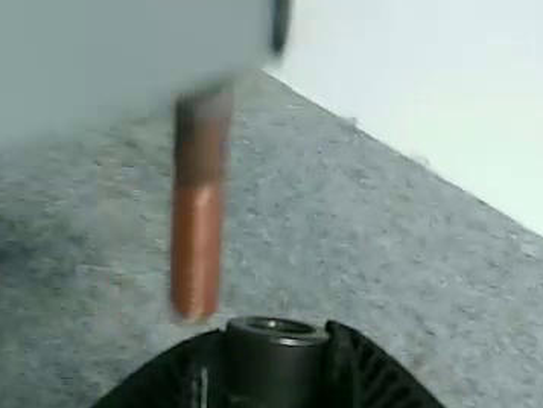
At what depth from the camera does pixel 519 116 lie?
43.8 centimetres

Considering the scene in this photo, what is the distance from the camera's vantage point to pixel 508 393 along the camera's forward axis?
0.314 meters

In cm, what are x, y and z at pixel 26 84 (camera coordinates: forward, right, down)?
(6.9, -2.4, -1.2)

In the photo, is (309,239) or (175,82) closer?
(175,82)

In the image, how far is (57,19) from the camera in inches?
2.80

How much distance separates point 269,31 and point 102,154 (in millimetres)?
297

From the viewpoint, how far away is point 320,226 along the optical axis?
38.5cm

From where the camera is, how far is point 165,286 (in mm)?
308

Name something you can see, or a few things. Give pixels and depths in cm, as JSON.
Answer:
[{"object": "bolt", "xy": [200, 207], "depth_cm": 11.0}]

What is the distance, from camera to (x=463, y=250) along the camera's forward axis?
0.408 metres

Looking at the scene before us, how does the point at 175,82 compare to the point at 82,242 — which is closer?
the point at 175,82

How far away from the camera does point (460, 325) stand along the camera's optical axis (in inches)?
13.66

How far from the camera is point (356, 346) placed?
0.115m

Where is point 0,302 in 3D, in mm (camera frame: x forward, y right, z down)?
(274, -105, 38)

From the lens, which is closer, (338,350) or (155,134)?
(338,350)

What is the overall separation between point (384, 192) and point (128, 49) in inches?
14.61

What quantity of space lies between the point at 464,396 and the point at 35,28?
0.279 m

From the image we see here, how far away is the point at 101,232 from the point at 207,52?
0.251 meters
